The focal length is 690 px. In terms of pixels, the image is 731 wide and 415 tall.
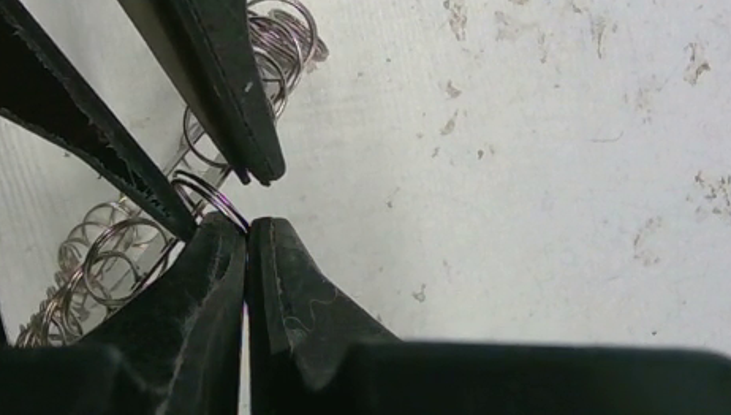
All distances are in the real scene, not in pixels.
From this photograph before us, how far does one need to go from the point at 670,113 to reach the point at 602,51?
0.050 meters

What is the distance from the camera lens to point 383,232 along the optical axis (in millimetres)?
320

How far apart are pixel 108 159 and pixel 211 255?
24mm

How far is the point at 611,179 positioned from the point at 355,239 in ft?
0.443

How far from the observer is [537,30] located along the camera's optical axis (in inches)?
13.25

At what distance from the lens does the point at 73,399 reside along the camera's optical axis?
36 millimetres

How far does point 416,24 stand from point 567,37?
78 mm

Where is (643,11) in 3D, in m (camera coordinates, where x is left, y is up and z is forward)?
(-0.136, 0.098, 0.355)

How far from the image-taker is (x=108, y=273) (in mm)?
279

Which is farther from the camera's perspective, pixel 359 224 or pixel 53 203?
pixel 359 224

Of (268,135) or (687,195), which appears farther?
(687,195)

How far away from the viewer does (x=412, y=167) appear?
1.056ft

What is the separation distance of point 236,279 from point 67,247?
188 millimetres

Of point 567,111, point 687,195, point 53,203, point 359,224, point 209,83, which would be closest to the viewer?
point 209,83

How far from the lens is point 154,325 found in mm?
82

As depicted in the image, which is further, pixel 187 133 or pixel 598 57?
pixel 598 57

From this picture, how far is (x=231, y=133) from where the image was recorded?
12.6 cm

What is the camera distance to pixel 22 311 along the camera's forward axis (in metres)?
0.269

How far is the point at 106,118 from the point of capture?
10.8 centimetres

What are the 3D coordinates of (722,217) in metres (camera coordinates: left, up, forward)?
(-0.181, -0.004, 0.385)

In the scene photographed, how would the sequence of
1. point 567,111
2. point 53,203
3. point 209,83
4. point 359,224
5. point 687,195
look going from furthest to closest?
point 687,195, point 567,111, point 359,224, point 53,203, point 209,83

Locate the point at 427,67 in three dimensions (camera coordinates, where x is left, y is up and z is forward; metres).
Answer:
(-0.028, 0.065, 0.319)

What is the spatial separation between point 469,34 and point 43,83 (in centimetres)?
25.6
